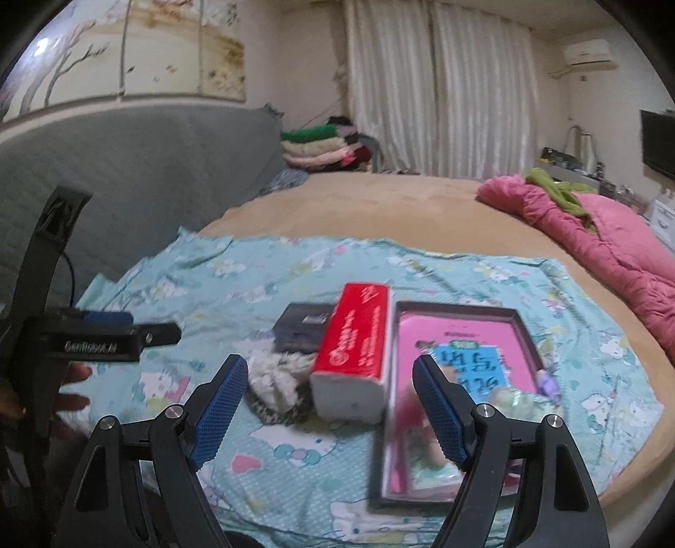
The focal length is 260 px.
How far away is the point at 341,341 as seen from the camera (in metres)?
0.28

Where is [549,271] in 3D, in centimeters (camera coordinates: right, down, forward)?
(56.1, -4.5, 50.1)

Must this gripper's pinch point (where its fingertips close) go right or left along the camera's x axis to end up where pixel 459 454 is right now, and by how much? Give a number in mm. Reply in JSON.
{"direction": "right", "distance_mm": 37}

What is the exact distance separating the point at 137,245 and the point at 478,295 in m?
0.94

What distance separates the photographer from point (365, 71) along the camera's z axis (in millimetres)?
2040

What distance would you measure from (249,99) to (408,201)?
1.58 meters

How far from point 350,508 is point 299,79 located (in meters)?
3.27

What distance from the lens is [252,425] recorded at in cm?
27.7

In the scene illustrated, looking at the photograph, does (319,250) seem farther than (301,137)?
No

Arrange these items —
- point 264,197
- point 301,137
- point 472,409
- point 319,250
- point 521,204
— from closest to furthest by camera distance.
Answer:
point 472,409 → point 319,250 → point 521,204 → point 264,197 → point 301,137

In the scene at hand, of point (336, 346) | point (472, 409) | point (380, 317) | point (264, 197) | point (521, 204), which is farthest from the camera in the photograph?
point (264, 197)

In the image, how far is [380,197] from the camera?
1.12 m

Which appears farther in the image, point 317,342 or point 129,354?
point 317,342

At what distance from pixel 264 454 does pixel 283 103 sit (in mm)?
2945

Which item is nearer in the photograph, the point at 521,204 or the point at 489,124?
the point at 521,204

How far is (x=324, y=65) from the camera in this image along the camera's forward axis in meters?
2.09

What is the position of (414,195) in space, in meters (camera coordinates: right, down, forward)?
(0.400, -0.455, 1.169)

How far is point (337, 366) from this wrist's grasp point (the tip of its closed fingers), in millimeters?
126

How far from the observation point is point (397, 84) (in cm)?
207.0

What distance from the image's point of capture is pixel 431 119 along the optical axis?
2.22m

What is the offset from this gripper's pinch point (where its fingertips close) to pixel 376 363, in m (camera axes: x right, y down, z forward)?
(0.042, 0.038, 0.120)

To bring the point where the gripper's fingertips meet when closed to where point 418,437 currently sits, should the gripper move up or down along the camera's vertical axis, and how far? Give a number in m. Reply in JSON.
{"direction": "down", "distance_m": 0.111}

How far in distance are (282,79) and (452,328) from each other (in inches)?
116.11

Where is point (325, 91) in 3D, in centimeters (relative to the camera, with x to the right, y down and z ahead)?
(-8.4, -215.9, 224.8)

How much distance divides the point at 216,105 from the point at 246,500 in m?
1.74

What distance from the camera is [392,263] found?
1.982 feet

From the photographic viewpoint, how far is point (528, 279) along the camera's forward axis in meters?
0.50
